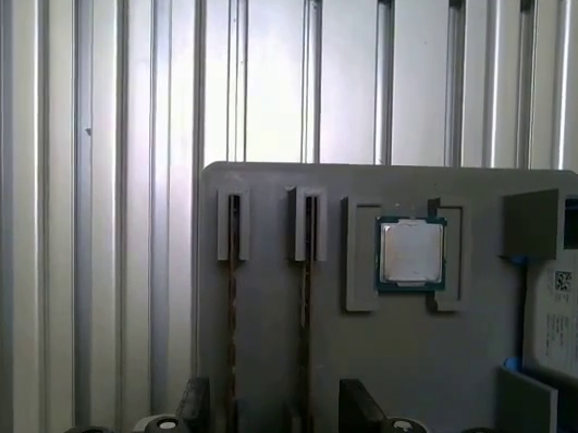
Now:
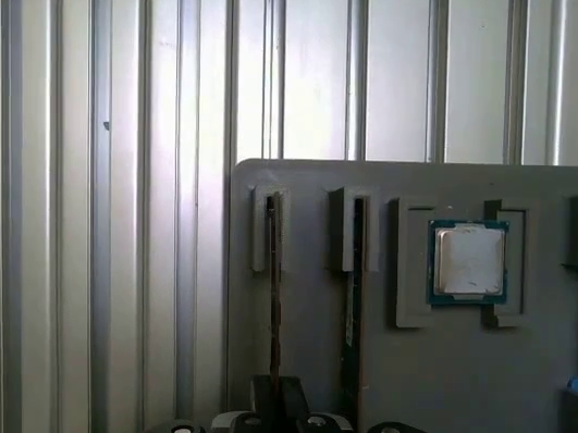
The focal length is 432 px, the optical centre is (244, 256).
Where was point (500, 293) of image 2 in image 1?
[439, 280]
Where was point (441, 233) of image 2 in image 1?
[386, 227]
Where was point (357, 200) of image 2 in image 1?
[308, 198]
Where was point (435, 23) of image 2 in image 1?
[383, 40]
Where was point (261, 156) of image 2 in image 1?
[227, 159]
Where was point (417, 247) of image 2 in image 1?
[364, 240]
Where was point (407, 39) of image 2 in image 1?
[357, 55]
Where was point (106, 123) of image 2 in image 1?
[88, 130]
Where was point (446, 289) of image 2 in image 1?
[391, 277]
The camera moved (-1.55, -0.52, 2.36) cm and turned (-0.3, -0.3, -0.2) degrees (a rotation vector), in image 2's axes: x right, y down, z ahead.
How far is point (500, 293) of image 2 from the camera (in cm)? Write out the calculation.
Match in image 1: (439, 280)
Lens distortion: small
Corrected for the turn = (439, 280) rotated by (0.3, 0.3, 0.2) degrees = (442, 278)
Shift in x = 442 - 500 = -58 px
Pixels from centre = 442 - 244 = 198 px
Depth = (focal length · move right - pixels from centre · move ahead) / shift = (432 · (-1.55) - 198 · 2.36) / (-58) = (-669.6 - 467.28) / (-58) = -1136.88 / (-58) = 19.6 cm
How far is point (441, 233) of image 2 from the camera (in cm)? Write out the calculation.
Match in image 1: (386, 227)
Lens distortion: small
Corrected for the turn = (386, 227) rotated by (0.3, 0.3, 0.2) degrees = (389, 225)
Shift in x = 389 - 441 = -52 px
Pixels from centre = 389 - 244 = 145 px
Depth = (focal length · move right - pixels from centre · move ahead) / shift = (432 · (-1.55) - 145 · 2.36) / (-52) = (-669.6 - 342.2) / (-52) = -1011.8 / (-52) = 19.5 cm
